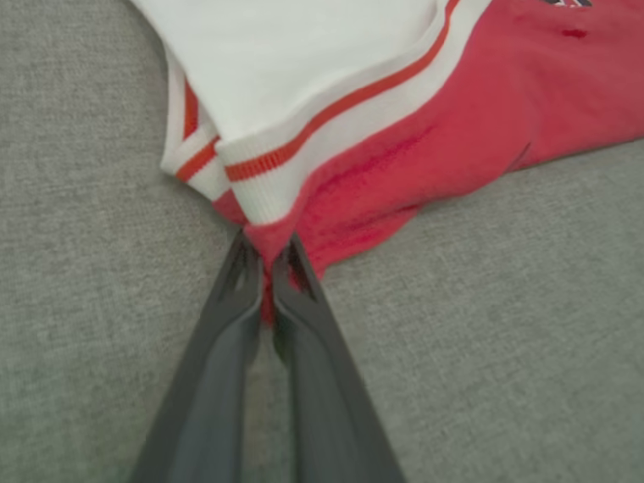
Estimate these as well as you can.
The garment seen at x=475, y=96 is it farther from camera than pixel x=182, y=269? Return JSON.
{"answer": true}
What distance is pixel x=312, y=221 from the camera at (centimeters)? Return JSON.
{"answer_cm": 10.8}
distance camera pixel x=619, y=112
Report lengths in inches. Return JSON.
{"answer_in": 7.6}
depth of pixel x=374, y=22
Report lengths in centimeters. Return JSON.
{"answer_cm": 14.0}
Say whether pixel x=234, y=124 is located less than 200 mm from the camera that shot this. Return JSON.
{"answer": true}
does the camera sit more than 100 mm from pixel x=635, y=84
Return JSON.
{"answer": true}
